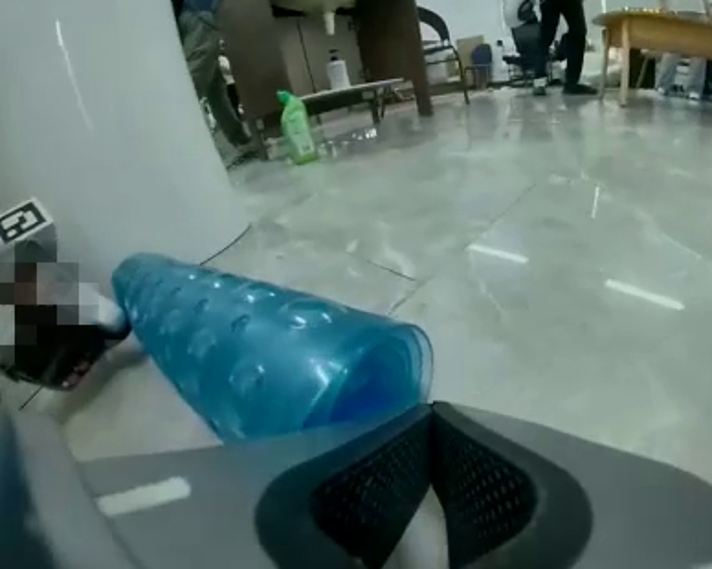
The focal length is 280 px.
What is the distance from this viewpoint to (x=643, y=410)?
0.266ft

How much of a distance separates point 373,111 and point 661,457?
185.5cm

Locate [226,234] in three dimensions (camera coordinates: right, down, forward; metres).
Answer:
(-0.206, -0.077, 0.441)

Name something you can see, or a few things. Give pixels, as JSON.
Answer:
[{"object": "table", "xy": [690, 30]}, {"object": "blue plastic cup", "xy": [254, 344]}]

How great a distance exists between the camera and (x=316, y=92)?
1285mm

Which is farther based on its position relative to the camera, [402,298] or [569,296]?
[402,298]

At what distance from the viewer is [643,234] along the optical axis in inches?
6.42

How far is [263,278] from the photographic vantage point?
1.045 feet

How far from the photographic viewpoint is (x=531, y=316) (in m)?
0.154

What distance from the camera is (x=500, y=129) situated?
0.642 meters

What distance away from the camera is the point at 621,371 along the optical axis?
0.100 metres

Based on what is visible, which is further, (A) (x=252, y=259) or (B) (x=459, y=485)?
(A) (x=252, y=259)

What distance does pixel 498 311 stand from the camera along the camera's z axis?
0.551 feet

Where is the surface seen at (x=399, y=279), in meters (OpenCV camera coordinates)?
(0.036, -0.004, 0.234)

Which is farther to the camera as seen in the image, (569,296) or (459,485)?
(569,296)

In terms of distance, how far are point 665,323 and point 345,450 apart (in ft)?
0.628

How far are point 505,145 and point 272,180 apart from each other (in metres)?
0.632

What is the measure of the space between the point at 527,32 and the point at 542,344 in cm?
475.8
